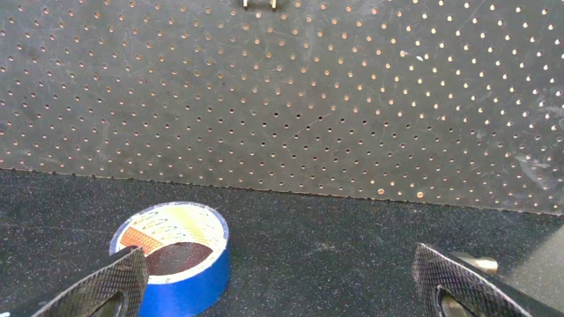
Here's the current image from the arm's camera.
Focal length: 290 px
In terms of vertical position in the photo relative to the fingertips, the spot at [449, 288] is further down.
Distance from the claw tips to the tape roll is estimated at 8.7 inches.
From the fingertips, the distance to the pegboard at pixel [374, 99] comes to 10.5 inches.
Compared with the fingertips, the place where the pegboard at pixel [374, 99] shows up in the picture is higher.
